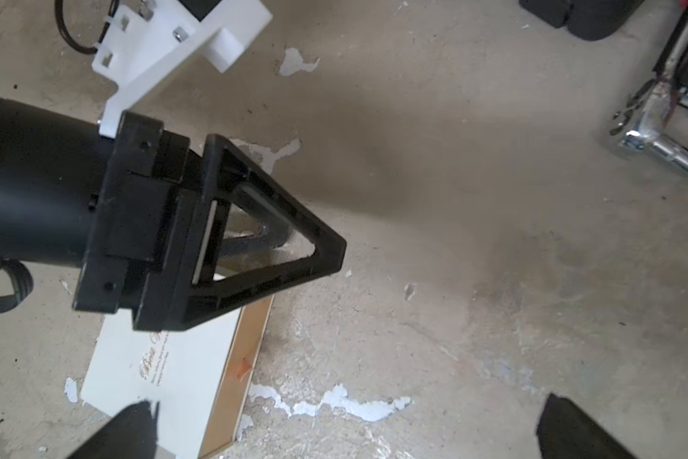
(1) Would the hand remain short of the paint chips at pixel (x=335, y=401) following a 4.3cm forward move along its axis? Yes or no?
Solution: yes
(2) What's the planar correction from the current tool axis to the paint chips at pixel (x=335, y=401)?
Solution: left 0.7cm, then down 11.3cm
